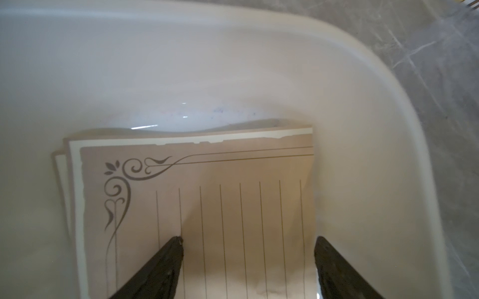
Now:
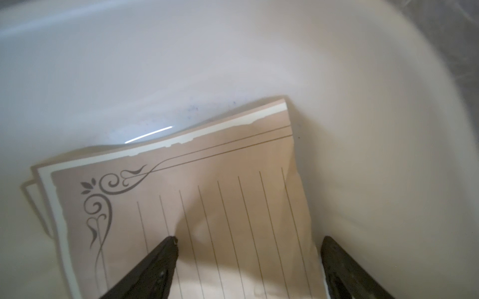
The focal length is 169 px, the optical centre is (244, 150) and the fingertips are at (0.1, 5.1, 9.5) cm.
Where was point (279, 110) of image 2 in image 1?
[306, 132]
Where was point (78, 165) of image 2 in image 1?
[106, 145]
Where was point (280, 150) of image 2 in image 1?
[301, 165]
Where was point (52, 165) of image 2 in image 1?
[83, 140]
